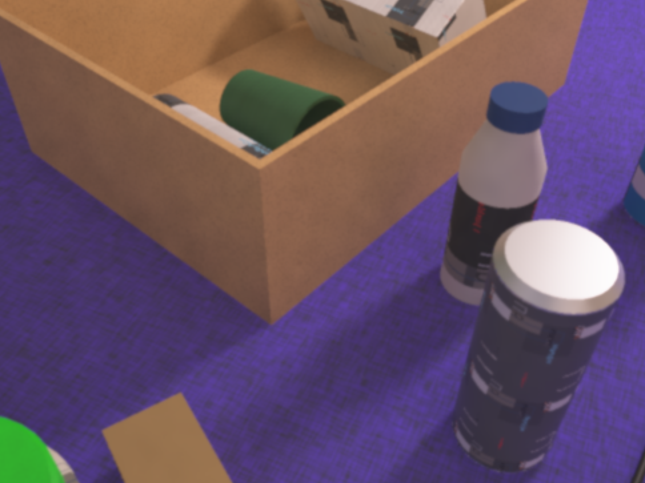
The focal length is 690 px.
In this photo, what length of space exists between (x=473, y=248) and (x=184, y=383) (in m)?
0.183

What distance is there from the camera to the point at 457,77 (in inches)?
17.85

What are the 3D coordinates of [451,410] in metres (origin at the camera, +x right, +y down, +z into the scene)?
(0.071, 0.094, 0.377)

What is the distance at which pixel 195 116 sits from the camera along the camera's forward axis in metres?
0.483

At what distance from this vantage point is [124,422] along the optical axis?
333 millimetres

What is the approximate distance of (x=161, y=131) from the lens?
384mm

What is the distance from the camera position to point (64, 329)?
0.419 m

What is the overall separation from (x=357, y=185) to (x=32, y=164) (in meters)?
0.268

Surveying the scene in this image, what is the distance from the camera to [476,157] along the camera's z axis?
37.0 cm

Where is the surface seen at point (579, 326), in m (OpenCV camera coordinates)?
(0.100, 0.033, 0.264)

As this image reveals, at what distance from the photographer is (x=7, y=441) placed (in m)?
0.228

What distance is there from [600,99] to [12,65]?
1.565 feet

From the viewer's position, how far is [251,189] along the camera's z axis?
0.353 meters

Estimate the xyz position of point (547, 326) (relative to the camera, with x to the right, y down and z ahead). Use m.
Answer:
(0.088, 0.033, 0.266)

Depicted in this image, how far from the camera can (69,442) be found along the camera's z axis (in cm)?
36.4
